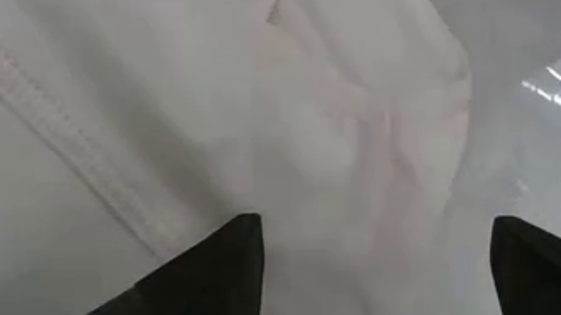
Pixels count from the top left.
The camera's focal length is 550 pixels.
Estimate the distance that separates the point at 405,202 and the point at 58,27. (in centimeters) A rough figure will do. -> My estimate is 10 cm.
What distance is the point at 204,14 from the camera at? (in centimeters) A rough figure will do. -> Roughly 15 cm.
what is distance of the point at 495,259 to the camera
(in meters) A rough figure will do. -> The depth is 0.10 m.
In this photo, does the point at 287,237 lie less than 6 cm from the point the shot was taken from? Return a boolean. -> False
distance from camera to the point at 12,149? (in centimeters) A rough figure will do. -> Roughly 12 cm from the viewpoint.
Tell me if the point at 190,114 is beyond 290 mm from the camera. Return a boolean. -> False
